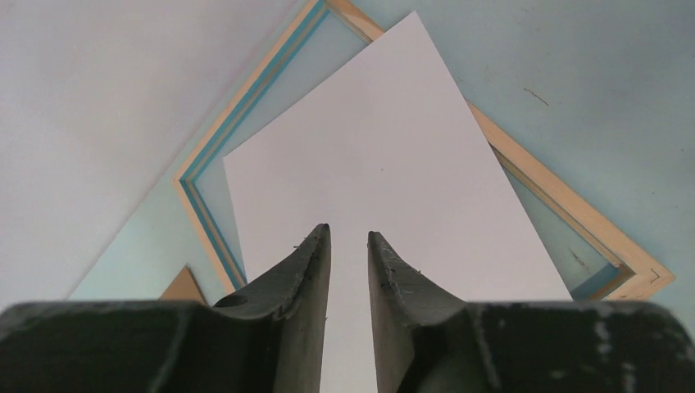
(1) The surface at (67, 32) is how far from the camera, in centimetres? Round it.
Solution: 35 centimetres
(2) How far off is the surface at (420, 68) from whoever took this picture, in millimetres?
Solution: 352 millimetres
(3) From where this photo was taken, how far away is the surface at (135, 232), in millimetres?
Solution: 554 millimetres
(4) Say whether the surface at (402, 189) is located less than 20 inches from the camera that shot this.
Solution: yep
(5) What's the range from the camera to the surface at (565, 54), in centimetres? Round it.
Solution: 29 centimetres
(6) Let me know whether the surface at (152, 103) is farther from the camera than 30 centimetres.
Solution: yep
